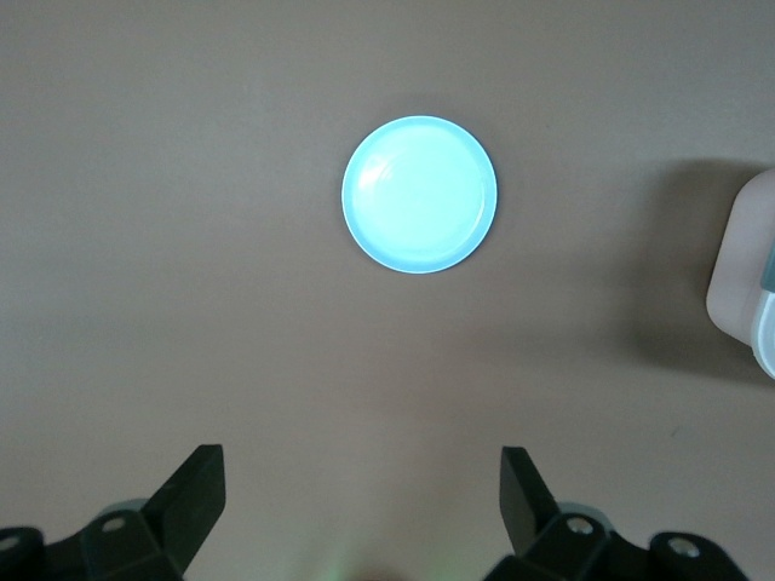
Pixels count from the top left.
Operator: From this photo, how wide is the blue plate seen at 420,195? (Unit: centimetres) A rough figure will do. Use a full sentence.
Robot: Edge to edge, the blue plate seen at 420,195 spans 19 centimetres.
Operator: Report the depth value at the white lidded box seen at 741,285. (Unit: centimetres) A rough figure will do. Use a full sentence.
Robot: Along the camera's viewing axis, the white lidded box seen at 741,285 is 48 centimetres out.
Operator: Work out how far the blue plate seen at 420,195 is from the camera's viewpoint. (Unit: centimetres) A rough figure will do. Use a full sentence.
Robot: In camera coordinates, the blue plate seen at 420,195 has a depth of 57 centimetres.
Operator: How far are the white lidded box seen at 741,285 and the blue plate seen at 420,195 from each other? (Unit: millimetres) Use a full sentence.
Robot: The estimated distance from the blue plate seen at 420,195 to the white lidded box seen at 741,285 is 357 millimetres.
